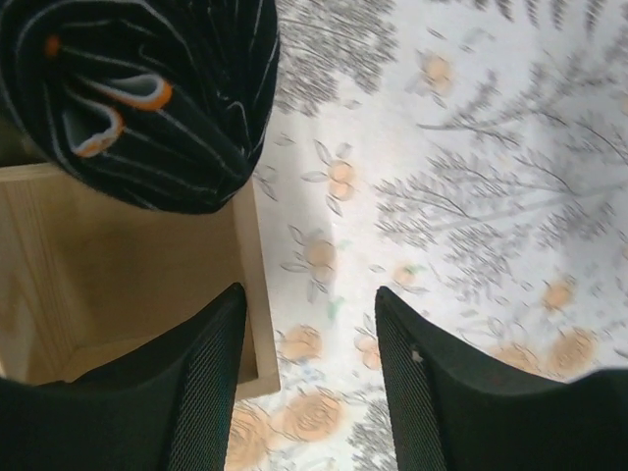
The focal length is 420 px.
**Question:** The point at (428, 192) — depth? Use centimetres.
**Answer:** 19.3 centimetres.

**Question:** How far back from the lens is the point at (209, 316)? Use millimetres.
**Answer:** 111 millimetres.

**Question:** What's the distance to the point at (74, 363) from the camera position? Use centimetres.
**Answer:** 16.7 centimetres.

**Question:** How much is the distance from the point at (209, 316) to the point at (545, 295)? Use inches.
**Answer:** 7.2 inches.

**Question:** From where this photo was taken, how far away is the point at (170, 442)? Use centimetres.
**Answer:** 6.9 centimetres.

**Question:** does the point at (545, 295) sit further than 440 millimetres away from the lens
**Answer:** No.

